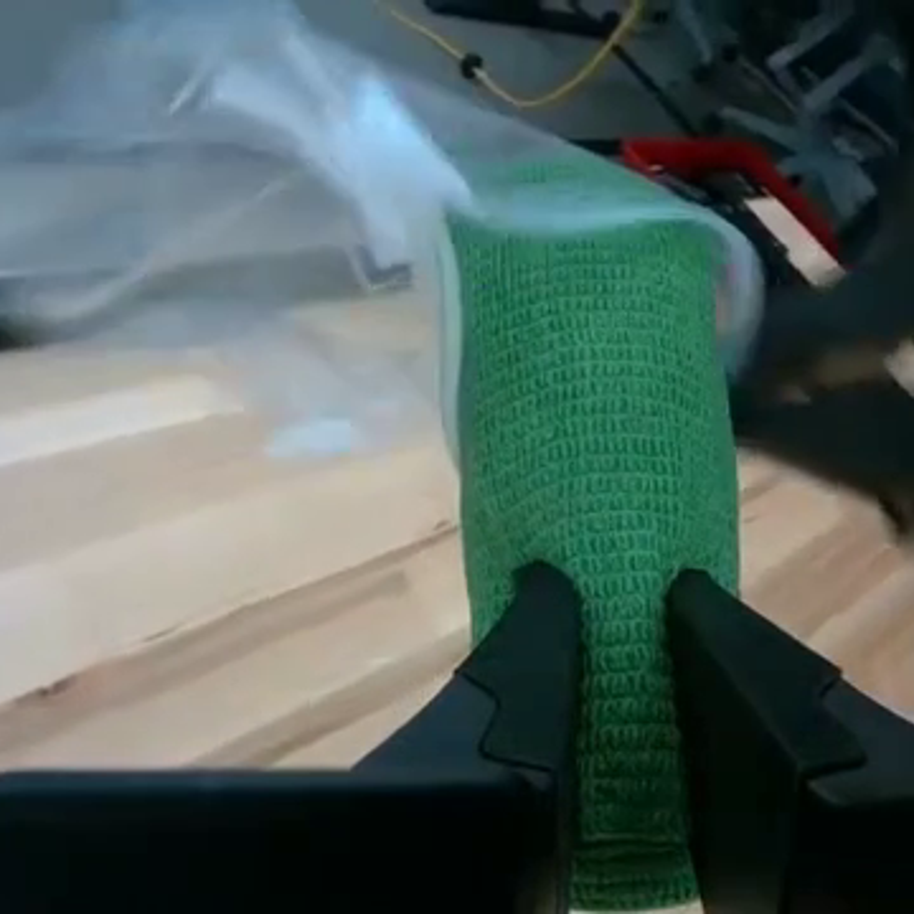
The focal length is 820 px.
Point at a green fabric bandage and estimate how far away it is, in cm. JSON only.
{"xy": [595, 432], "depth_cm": 10.6}
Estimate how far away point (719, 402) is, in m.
0.12
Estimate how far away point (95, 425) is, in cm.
32.8
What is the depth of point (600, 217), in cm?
12.1
